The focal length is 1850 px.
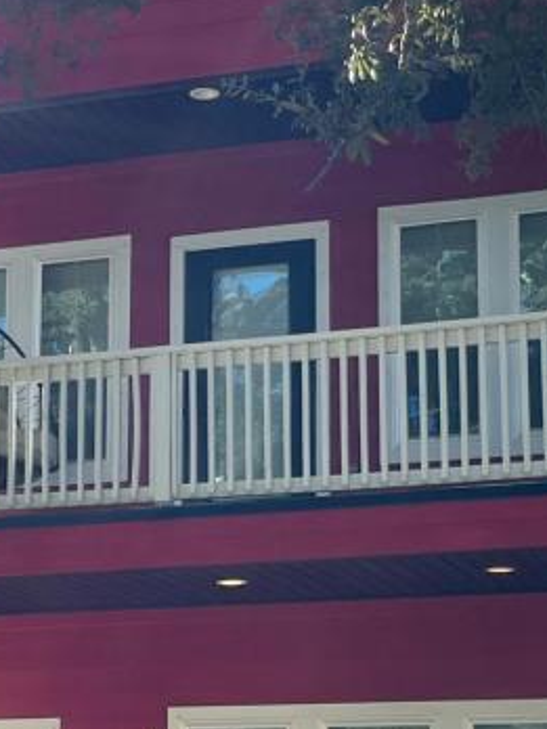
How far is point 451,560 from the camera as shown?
33.8 feet

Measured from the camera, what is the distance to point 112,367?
10.9 meters

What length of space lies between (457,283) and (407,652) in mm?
2439

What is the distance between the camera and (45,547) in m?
10.6

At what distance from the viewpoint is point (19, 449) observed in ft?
37.6

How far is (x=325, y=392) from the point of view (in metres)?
10.5

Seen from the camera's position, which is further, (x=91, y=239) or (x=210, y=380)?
(x=91, y=239)

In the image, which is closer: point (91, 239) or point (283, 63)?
point (283, 63)

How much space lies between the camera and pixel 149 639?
12196 mm

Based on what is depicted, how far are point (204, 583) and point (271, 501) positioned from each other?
105cm

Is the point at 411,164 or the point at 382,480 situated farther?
the point at 411,164

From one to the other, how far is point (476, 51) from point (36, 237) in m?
4.27

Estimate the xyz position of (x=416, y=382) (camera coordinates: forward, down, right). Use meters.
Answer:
(12.00, 0.12, 0.91)

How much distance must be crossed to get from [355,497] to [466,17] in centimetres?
260

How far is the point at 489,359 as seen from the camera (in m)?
11.4

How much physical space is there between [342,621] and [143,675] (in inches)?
54.9

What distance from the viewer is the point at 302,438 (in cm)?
1044

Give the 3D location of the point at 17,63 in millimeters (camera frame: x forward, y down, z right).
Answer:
(10997, -1764, -1506)

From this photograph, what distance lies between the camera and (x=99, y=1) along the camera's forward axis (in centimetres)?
1056

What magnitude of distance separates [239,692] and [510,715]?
176cm

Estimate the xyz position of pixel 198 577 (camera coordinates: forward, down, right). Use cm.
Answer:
(1080, 125, -44)
